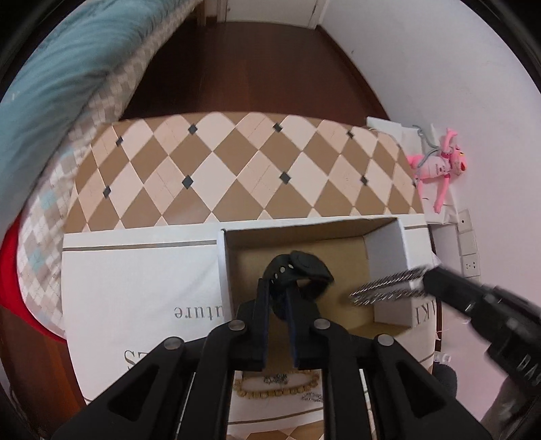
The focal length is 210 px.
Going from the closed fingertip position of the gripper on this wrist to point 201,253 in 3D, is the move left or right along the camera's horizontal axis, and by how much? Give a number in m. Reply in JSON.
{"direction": "left", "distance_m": 0.077}

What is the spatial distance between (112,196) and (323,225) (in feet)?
0.849

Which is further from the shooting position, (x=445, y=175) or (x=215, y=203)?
(x=445, y=175)

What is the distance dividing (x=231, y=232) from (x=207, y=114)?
209 millimetres

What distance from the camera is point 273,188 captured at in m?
0.250

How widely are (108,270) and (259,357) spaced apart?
228 mm

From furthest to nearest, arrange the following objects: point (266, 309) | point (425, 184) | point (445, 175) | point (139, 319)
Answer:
1. point (425, 184)
2. point (445, 175)
3. point (139, 319)
4. point (266, 309)

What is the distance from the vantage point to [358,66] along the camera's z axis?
1.004m

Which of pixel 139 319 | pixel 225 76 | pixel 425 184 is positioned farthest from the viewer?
pixel 225 76

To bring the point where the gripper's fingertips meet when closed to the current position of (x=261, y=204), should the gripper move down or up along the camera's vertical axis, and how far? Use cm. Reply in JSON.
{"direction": "up", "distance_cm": 6.5}

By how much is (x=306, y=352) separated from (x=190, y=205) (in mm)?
206

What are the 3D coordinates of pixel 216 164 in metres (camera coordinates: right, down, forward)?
(-0.069, -0.082, 0.245)

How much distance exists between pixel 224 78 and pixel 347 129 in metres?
0.948

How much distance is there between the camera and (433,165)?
1.883ft

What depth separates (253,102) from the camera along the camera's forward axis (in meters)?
0.857

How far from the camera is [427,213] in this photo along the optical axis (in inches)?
23.95

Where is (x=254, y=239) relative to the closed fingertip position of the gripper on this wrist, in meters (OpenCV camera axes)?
(-0.016, -0.026, 0.059)

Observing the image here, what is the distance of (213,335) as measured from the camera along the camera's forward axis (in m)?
0.071

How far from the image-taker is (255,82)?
0.901 metres

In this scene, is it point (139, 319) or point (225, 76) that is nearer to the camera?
point (139, 319)

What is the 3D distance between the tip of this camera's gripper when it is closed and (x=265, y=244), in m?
0.088

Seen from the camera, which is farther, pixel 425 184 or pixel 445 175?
pixel 425 184

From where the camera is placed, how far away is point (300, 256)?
0.419 feet

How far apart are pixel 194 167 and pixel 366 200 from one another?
23.5cm

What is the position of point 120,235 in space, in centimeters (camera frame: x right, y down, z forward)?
(-18.3, 0.6, 20.2)

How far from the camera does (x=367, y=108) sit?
3.308 feet

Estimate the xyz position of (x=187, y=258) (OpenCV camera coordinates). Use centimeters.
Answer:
(-9.3, 3.1, 21.2)
